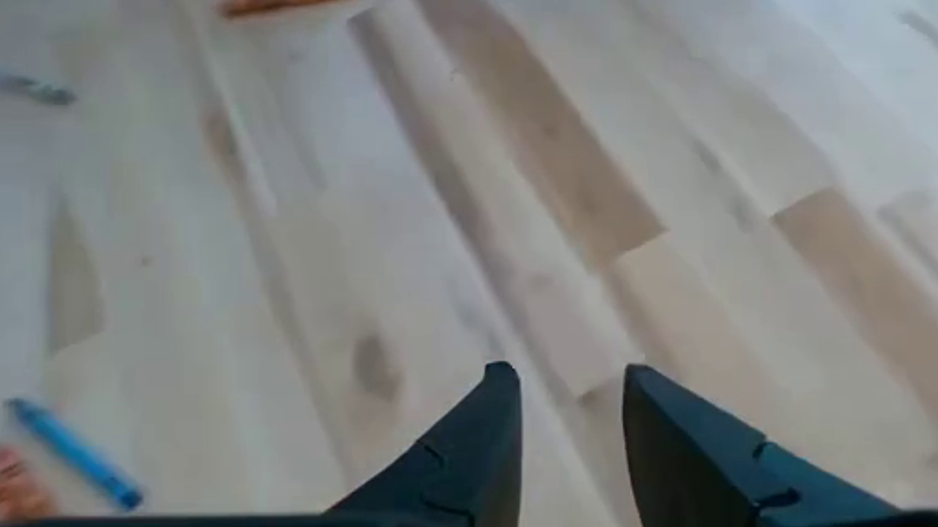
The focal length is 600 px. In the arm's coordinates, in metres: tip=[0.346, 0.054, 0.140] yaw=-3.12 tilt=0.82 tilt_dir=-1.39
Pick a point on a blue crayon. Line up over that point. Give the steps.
Blue crayon: at (39, 419)
Going straight down, the gripper lands at: (611, 491)
Error right in the picture ≈ -0.267 m
Error up in the picture ≈ 0.034 m
Picture right, in the arm's axes = (cos(yaw), sin(yaw)) = (cos(-3.12), sin(-3.12)) = (-1.000, -0.022)
Picture up, in the arm's axes = (-sin(yaw), cos(yaw)) = (0.022, -1.000)
Move = error right · picture right + error up · picture up = -0.267 · (-1.000, -0.022) + 0.034 · (0.022, -1.000) = (0.268, -0.028) m
Target = tip + move = (0.346, 0.054) + (0.268, -0.028) = (0.614, 0.026) m
Length of the move = √(0.268² + (-0.028)²) = 0.269 m
Lined up before the move (within 0.02 m)? 0.269 ≥ 0.02, so no
